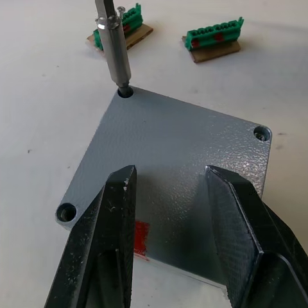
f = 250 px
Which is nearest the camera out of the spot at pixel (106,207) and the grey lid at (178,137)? Closer: the spot at pixel (106,207)
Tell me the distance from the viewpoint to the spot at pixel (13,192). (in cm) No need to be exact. Its depth is about 15 cm.
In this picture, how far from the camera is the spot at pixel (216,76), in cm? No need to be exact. It's about 20 cm away.
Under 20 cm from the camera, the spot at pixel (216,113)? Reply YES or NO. YES.
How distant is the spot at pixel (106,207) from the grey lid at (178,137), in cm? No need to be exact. 5 cm or so.
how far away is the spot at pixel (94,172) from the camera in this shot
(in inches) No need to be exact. It's about 4 in away.
